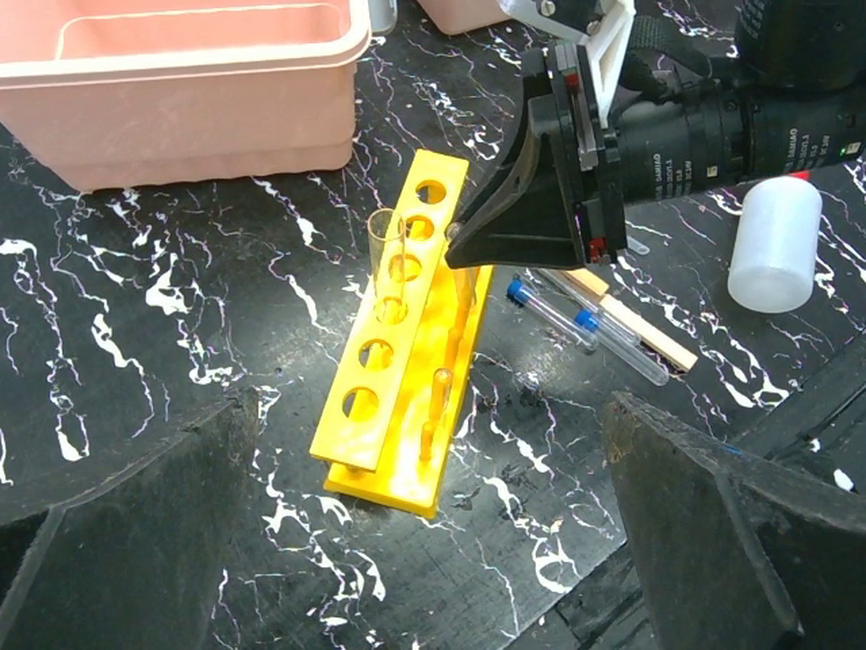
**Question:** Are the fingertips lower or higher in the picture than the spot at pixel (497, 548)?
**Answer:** Higher

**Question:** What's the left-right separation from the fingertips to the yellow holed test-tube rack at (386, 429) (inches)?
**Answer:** 1.0 inches to the left

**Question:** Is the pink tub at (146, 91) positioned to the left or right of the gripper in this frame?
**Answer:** Left

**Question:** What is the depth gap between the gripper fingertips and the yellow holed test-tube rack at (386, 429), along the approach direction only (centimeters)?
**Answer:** Approx. 8.8 centimeters

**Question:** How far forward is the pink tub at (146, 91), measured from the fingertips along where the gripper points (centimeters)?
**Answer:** Approx. 29.5 centimeters

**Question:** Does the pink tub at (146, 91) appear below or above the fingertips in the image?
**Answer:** Above

